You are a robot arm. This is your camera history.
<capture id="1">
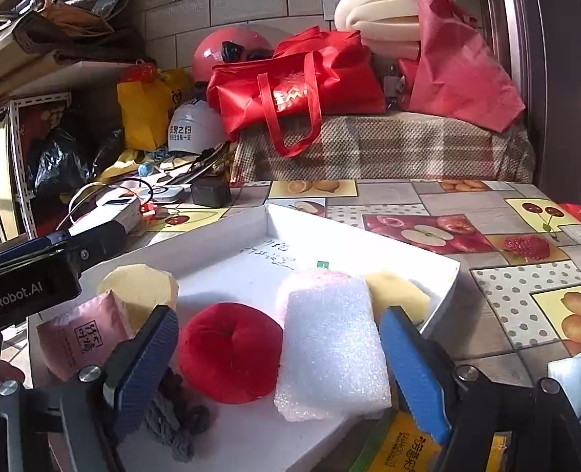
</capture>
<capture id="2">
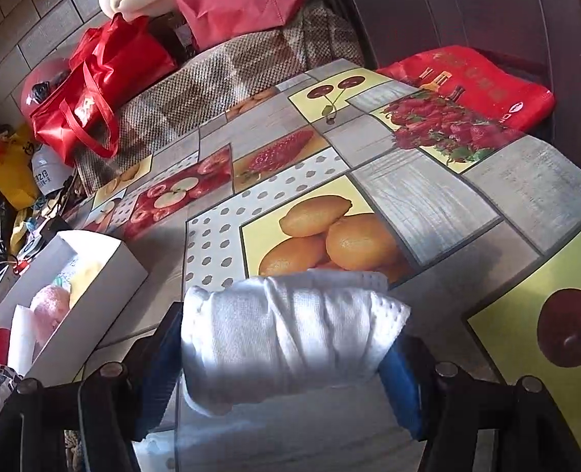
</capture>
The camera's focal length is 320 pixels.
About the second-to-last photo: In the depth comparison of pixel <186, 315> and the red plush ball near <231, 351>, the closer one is the red plush ball near <231, 351>.
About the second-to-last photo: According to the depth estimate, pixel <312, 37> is 25.8 inches from the camera.
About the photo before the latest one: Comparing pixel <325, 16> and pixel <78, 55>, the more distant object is pixel <325, 16>.
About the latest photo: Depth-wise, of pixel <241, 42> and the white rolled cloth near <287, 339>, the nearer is the white rolled cloth near <287, 339>.
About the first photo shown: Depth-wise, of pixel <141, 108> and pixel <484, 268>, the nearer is pixel <484, 268>.
